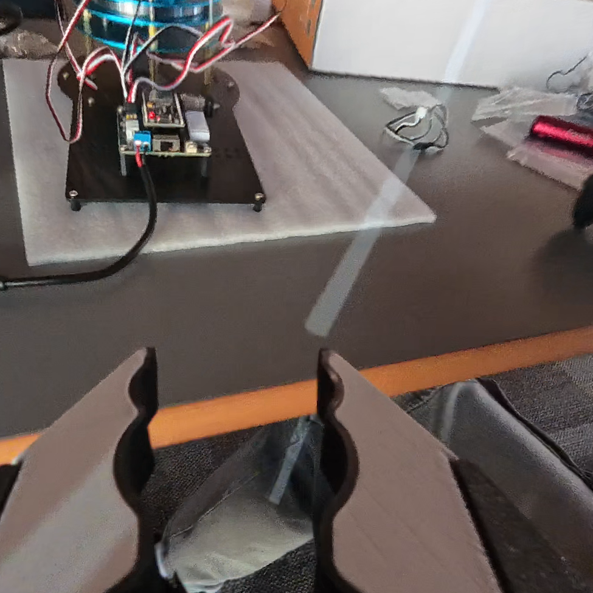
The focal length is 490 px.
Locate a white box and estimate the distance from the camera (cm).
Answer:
(450, 25), 61.3 cm

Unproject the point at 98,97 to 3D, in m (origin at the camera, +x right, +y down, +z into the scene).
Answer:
(-0.168, -0.159, 0.436)

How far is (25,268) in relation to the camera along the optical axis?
273mm

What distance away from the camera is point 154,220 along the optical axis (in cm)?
31.2

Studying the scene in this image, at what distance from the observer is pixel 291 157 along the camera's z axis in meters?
0.43

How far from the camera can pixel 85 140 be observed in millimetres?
374

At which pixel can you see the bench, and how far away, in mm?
[229, 315], 273 mm

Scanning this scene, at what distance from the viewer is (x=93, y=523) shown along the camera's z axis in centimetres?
6.9

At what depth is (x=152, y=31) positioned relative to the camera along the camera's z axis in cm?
40.8

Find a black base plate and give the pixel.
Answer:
[166,189]

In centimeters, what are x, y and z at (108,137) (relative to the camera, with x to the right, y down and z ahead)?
(-14.2, -11.2, 38.3)

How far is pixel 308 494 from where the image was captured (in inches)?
19.55

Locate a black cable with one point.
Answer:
(14,281)

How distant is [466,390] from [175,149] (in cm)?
33.1

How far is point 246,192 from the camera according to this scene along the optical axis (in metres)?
0.35

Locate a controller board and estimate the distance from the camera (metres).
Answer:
(163, 129), 0.351 metres
